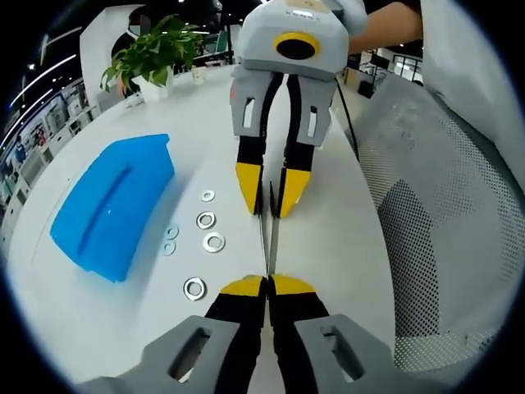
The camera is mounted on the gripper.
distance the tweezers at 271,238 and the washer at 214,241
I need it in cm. Around 5.0 centimeters.
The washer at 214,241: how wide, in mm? Maybe 18 millimeters.
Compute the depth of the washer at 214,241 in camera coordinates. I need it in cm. 14.4 centimeters.
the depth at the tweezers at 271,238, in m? About 0.147 meters.
